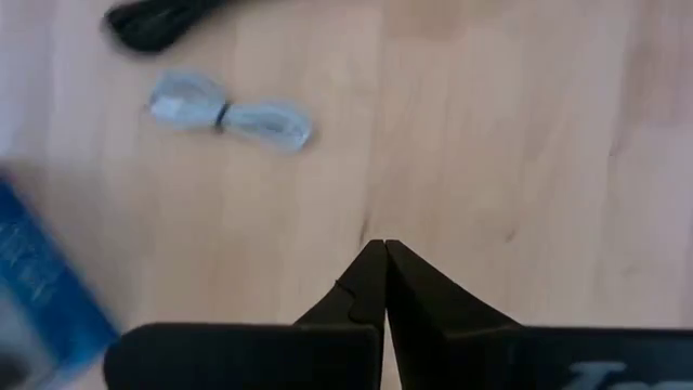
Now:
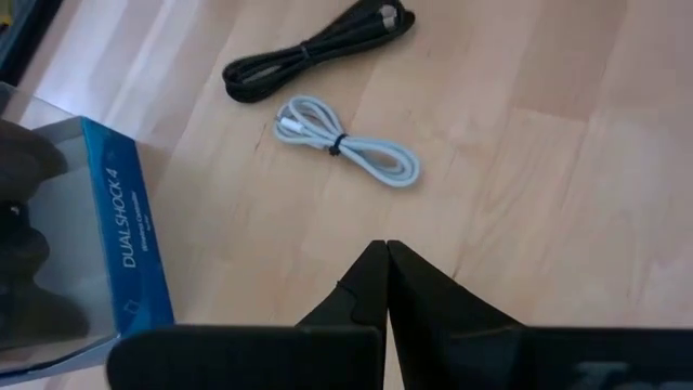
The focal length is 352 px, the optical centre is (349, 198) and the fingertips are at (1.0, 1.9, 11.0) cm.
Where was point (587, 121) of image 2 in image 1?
[459, 39]
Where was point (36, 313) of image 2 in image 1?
out of view
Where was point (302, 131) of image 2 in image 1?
[178, 116]
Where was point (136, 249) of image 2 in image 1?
[44, 280]
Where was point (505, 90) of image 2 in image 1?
[375, 22]
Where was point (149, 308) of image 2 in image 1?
[87, 328]
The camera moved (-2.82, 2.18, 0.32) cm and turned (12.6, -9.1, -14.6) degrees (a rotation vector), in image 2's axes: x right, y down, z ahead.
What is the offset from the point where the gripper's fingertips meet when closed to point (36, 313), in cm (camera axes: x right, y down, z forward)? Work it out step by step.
Match in image 1: out of view, so can't triangulate
Depth ≈ 19.0 cm
Right of the camera ≈ -17.2 cm
Down from the camera ≈ 6.3 cm
Offset = (right, down, depth) − fingertips = (-17.2, 6.3, 19.0) − (1.0, 1.9, 11.0) = (-18.2, 4.4, 8.0) cm
If I closed now, would that point be between the fingertips? no
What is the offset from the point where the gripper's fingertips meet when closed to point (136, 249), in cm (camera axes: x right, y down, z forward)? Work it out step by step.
Match in image 1: (44, 280)
Lens distortion: small
Without the rotation = (44, 280) rotated by (-12.6, 9.1, 14.6) degrees = (100, 281)
Disparity in x = 100 − 136 = -36 px
Pixels from centre = 100 − 349 = -249 px
Depth = (focal length × move right − pixels from centre × move ahead) / disparity = (352 × (-2.82) − (-249) × 0.32) / (-36) = (-992.64 − (-79.68)) / (-36) = -912.96 / (-36) = 25.4 cm
Right of the camera = (x − centre x) × depth / focal length = (136 − 349) × 25.4 / 352 = -15.4 cm
Down from the camera = (y − centre y) × depth / focal length = (249 − 198) × 25.4 / 352 = 3.7 cm
Offset = (right, down, depth) − fingertips = (-15.4, 3.7, 25.4) − (1.0, 1.9, 11.0) = (-16.4, 1.8, 14.4) cm
If I closed now, would that point be between the fingertips? no
